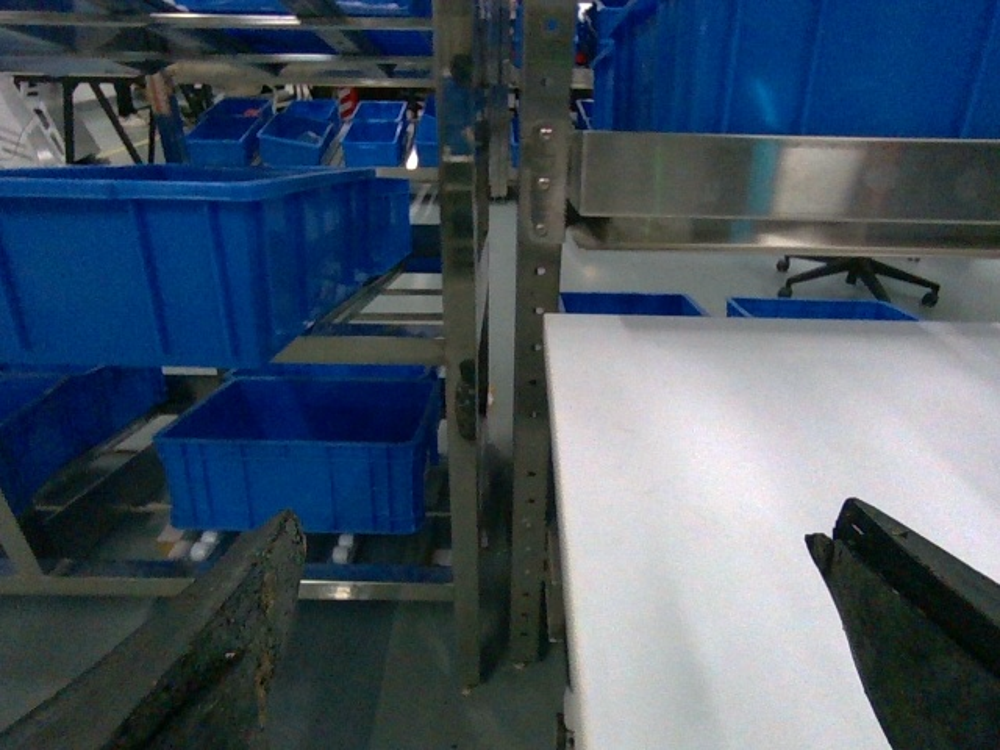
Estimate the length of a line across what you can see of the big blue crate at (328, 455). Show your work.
Physical size ≈ 42.4 cm
Edge pixels: (159, 452), (427, 458)
Size in pixels = √((427 - 159)² + (458 - 452)²) = 268 px
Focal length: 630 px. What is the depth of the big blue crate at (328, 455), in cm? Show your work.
Depth = focal length · physical size / size in pixels = 630 · 42.4 / 268 = 99.7 cm
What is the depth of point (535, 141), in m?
0.66
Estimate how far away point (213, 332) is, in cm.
59.1
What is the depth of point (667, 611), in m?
0.33
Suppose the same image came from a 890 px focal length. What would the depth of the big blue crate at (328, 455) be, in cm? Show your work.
Depth = focal length · physical size / size in pixels = 890 · 42.4 / 268 = 140.8 cm
